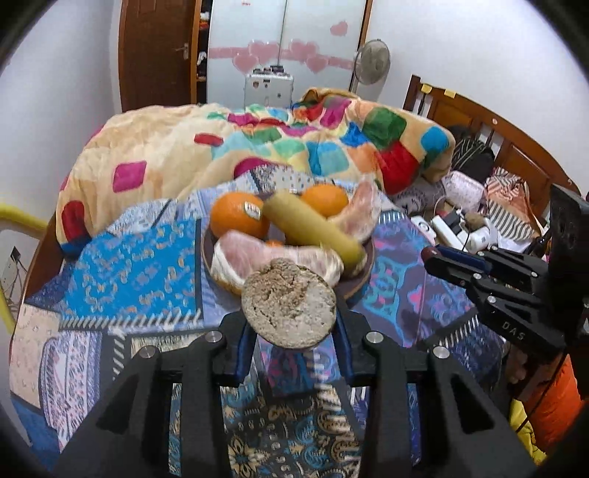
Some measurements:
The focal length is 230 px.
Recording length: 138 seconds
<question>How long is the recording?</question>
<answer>The recording is 138 seconds long.</answer>
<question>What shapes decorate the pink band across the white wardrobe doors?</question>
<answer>Hearts</answer>
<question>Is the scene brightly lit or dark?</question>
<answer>Brightly lit</answer>
<question>distance camera the surface at (309, 216)</question>
<answer>8.5in</answer>
<question>Report the depth value at the fruit seen at (287, 224).</question>
<answer>8.5in</answer>
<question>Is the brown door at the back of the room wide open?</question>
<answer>No, the brown door looks closed.</answer>
<question>Which one is farther, camera-wise: the surface at (384, 74) or the surface at (244, 185)?</question>
<answer>the surface at (384, 74)</answer>
